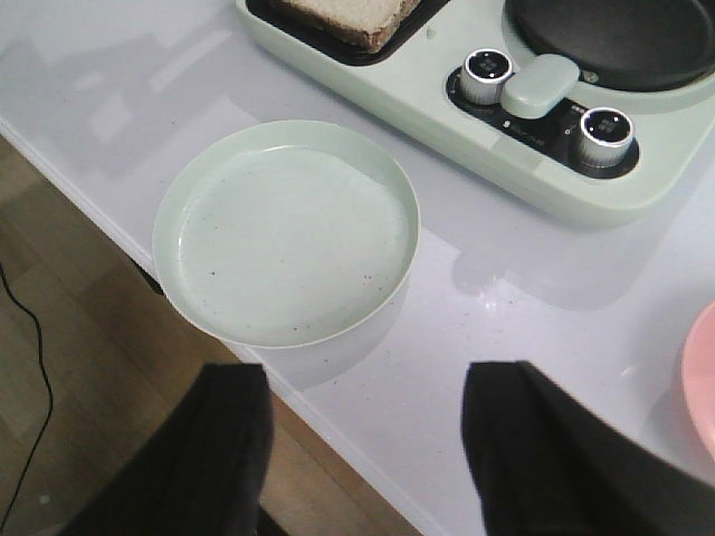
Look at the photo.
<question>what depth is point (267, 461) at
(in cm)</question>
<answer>Roughly 11.2 centimeters.</answer>
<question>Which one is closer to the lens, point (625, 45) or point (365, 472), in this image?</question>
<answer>Point (365, 472).</answer>
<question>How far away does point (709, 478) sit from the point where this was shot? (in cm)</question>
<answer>Roughly 31.1 centimeters.</answer>
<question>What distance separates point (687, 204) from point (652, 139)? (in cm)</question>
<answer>Roughly 7.6 centimeters.</answer>
